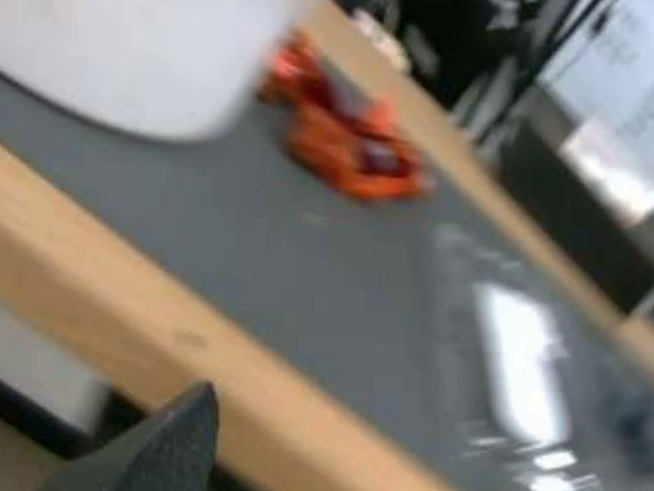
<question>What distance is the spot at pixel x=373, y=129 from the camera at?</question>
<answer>About 46.2 cm.</answer>
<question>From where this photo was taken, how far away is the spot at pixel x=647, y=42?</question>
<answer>About 252.3 cm.</answer>
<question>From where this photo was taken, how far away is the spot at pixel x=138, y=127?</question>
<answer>About 28.6 cm.</answer>
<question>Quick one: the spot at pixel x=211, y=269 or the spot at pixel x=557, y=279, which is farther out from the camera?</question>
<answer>The spot at pixel x=557, y=279.</answer>
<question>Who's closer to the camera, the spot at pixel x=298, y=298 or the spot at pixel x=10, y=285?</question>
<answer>The spot at pixel x=10, y=285.</answer>
